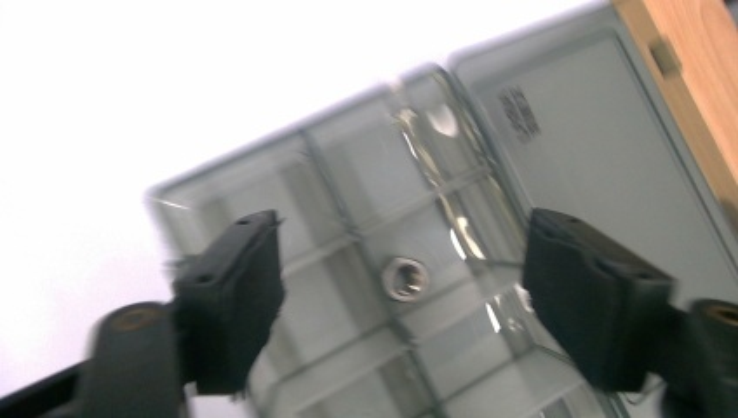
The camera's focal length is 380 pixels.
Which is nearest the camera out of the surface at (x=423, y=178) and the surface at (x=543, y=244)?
the surface at (x=543, y=244)
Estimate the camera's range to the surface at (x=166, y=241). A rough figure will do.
179 mm
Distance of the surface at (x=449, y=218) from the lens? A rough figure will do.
195 mm
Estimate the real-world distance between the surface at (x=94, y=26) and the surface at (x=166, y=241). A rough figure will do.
110 mm
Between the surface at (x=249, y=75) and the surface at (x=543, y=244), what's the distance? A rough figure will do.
162 mm
